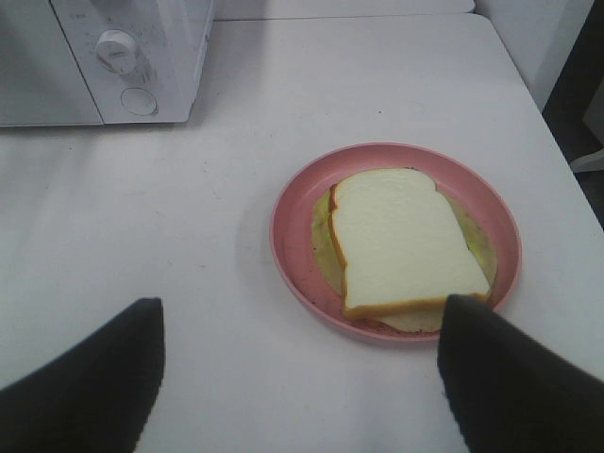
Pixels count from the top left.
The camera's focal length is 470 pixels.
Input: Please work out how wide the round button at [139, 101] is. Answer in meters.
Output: 0.035
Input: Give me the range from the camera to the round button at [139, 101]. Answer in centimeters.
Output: 49.9
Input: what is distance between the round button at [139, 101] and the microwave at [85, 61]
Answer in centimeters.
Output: 6.1
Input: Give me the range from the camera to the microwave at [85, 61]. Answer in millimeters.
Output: 462
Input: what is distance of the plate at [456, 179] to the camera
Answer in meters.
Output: 0.452
